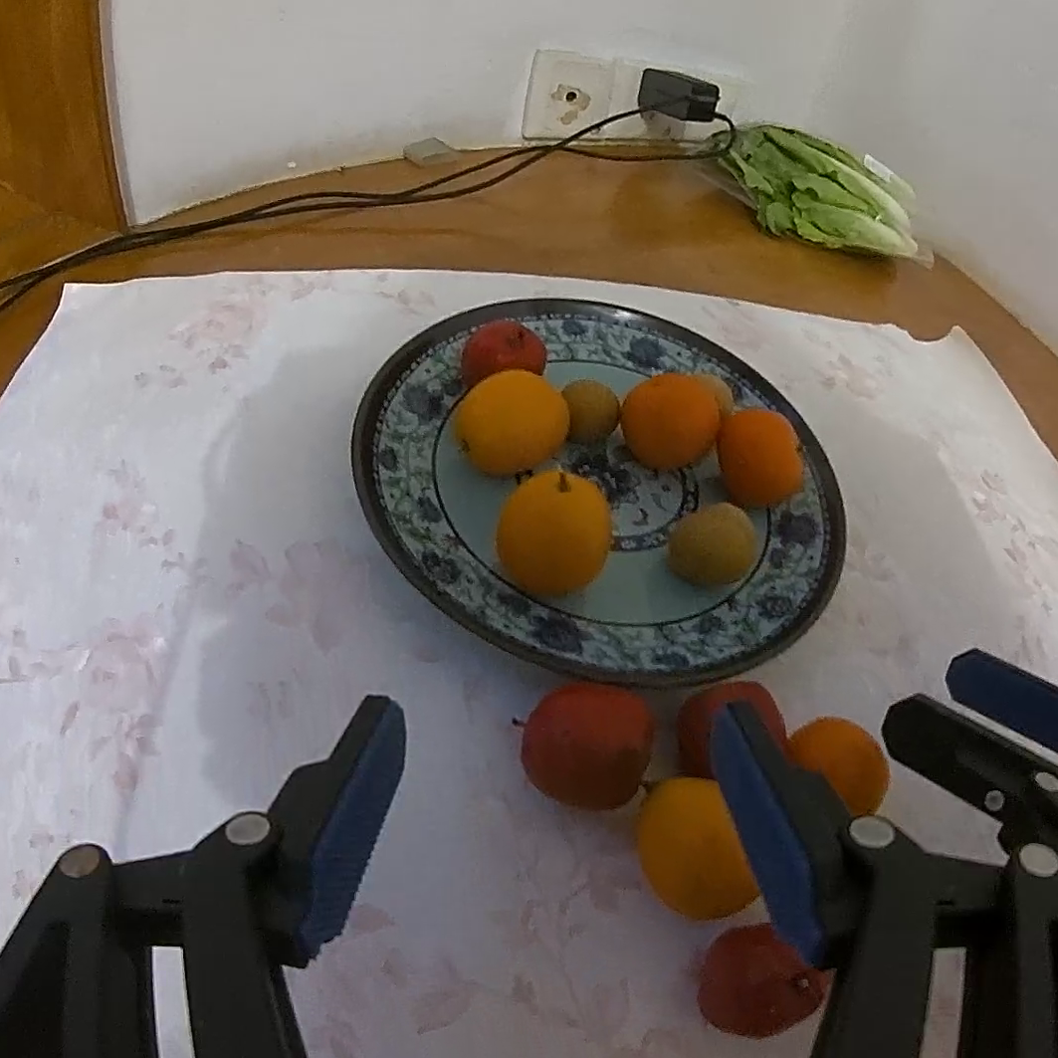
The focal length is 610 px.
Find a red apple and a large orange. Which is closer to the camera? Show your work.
Red apple: pixel (500, 345), depth: about 20.5 cm
Large orange: pixel (555, 525), depth: about 16.2 cm
Compare the depths: 16.2 < 20.5
Closer to the camera: large orange
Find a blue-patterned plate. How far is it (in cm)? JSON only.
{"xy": [638, 628], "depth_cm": 18.0}
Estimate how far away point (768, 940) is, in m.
0.12
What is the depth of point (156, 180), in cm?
29.3
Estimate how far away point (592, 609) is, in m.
0.18
